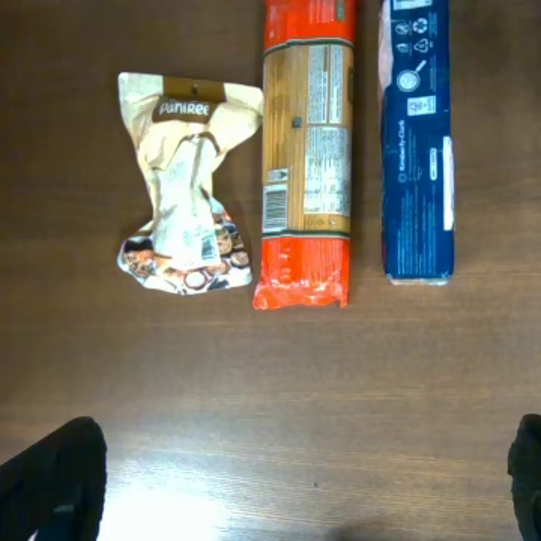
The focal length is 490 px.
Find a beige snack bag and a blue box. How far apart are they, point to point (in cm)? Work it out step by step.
Beige snack bag: pixel (191, 117), depth ≈ 47.4 cm
Blue box: pixel (414, 32), depth ≈ 38.9 cm
Offset in the image plane ≈ 20.6 cm
Depth offset = 47.4 - 38.9 = 8.5 cm
Total distance = √(offset in the image plane² + depth offset²) = √(20.6² + 8.5²) = 22.3 cm
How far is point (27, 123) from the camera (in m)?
0.558
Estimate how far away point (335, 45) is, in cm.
44.9
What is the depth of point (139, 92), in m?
0.493
